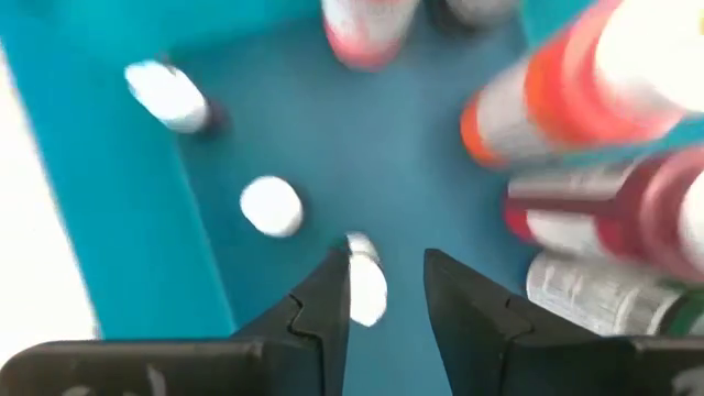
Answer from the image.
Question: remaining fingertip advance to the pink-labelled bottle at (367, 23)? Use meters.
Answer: 0.040 m.

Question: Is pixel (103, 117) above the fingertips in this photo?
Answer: Yep.

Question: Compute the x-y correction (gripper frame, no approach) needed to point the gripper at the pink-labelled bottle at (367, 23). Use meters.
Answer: Left 0.006 m, up 0.069 m.

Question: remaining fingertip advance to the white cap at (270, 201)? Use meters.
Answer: 0.014 m.

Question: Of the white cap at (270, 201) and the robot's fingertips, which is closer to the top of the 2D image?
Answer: The white cap at (270, 201).

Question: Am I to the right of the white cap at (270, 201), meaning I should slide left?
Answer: Yep.

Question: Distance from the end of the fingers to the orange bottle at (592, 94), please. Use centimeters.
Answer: 6.8 cm.

